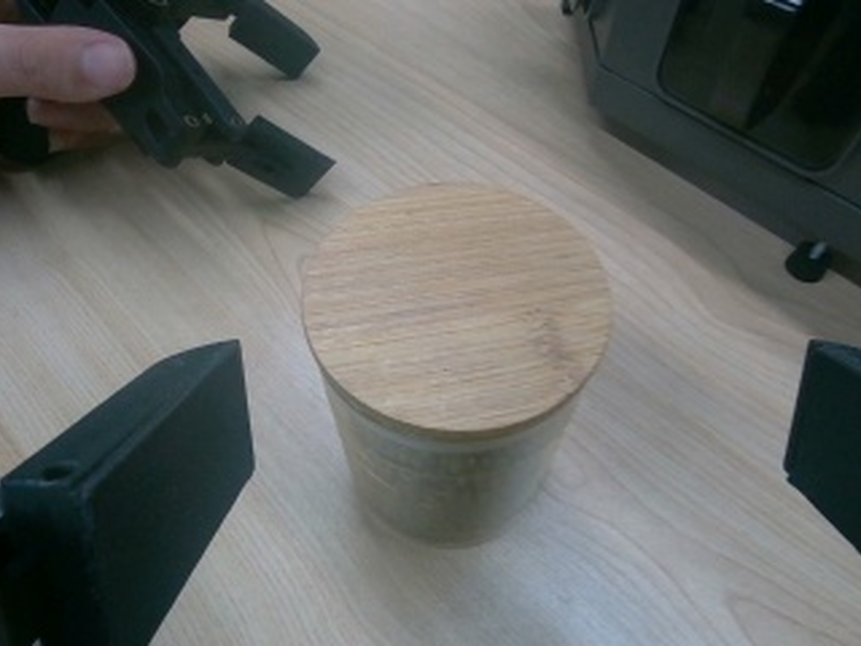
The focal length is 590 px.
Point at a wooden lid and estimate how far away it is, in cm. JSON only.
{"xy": [458, 294], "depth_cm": 11.7}
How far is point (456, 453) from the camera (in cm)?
10.9
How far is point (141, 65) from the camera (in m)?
0.19
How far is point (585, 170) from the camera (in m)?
0.27
